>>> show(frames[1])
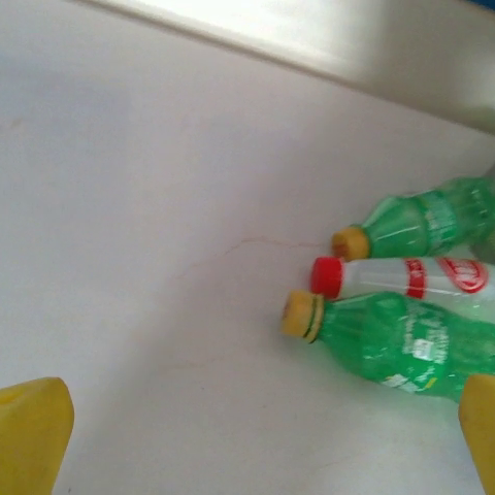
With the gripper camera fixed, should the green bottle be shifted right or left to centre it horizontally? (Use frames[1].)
left
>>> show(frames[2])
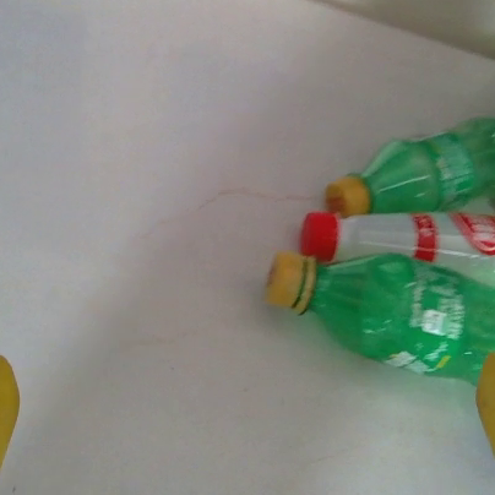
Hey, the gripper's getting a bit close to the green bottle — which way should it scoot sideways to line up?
right
